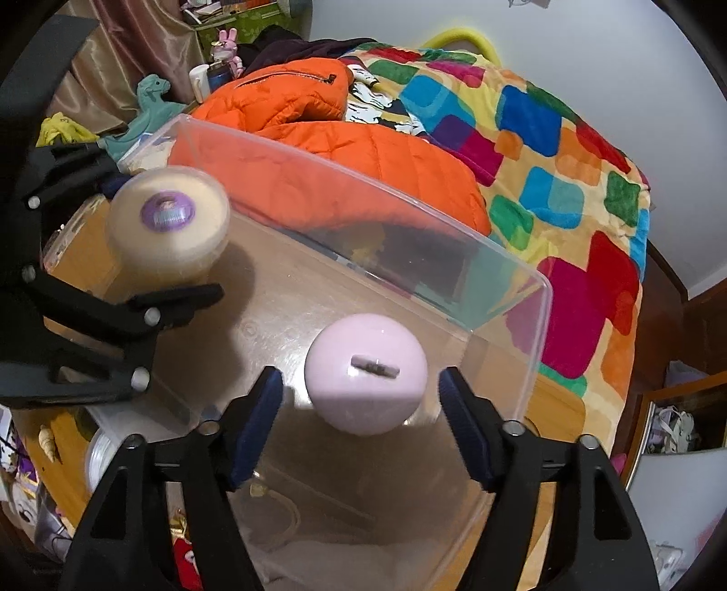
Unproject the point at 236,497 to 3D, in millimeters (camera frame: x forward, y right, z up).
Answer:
(124, -71, -115)

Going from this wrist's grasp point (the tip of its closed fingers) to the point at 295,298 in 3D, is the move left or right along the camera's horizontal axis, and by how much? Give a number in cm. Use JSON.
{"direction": "left", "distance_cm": 4.1}

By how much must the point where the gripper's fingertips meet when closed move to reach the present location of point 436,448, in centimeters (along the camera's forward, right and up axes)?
(1.9, 4.6, -5.2)

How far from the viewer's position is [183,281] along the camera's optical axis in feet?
0.391

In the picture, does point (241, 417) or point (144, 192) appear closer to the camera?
point (241, 417)

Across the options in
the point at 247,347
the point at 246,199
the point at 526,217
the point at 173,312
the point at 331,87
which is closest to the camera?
the point at 173,312

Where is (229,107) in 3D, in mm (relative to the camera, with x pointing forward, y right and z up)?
(239, -147, 223)

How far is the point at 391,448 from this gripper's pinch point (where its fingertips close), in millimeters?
54

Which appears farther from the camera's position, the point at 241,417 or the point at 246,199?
the point at 246,199

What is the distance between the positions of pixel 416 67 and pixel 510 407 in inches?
25.92

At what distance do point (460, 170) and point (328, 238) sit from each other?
0.218 meters

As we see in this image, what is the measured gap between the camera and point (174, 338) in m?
0.156

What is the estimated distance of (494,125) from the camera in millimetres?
439

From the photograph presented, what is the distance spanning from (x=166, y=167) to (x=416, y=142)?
0.815 feet

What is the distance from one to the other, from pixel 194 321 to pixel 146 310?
0.072 m

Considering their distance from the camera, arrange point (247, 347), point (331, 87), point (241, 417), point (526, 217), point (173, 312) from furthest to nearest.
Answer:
point (526, 217)
point (331, 87)
point (247, 347)
point (173, 312)
point (241, 417)

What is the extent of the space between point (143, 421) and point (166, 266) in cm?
11.2

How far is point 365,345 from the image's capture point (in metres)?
0.124

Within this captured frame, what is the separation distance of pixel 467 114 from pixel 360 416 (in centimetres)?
58.5

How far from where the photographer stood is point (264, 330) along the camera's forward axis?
165 mm

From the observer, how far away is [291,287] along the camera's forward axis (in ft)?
0.582

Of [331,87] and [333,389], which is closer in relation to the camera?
[333,389]

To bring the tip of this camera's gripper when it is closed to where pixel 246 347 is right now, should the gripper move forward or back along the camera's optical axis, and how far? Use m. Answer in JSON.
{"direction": "forward", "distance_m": 0.031}

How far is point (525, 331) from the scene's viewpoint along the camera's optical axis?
0.112 meters

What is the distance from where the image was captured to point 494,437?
6.6 cm

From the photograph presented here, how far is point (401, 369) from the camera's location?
12.1 cm

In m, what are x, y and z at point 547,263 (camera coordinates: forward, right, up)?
(0.356, 0.291, 0.059)
